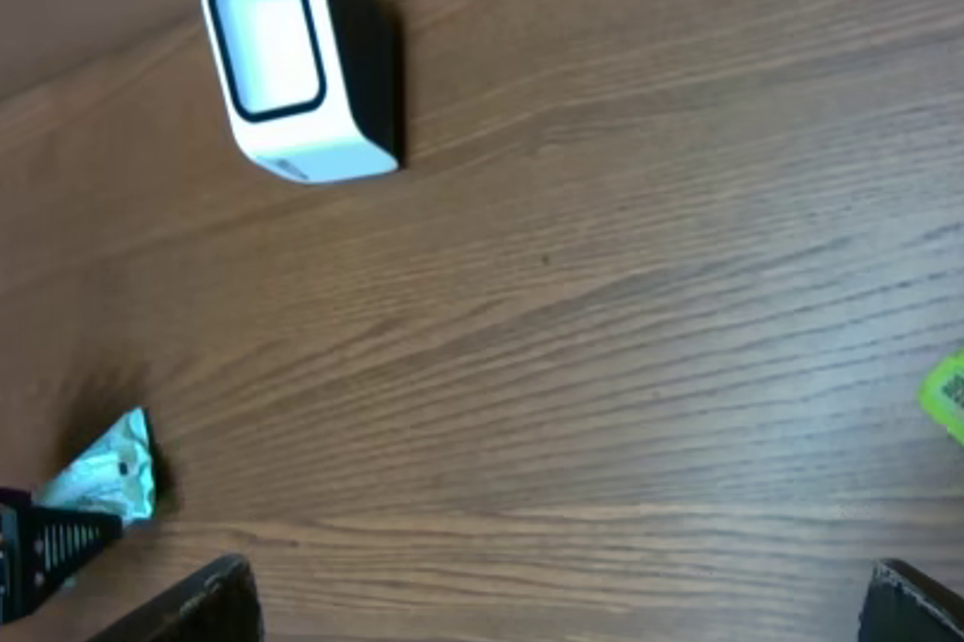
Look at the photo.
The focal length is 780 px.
What left-right and up-down translation of the end effector aligns it with the white rounded barcode scanner, leaving depth alone?
=> 14.3cm to the left, then 4.1cm up
How far past the fingertips, in the pointing direction, is the white rounded barcode scanner?
=> 38.2cm
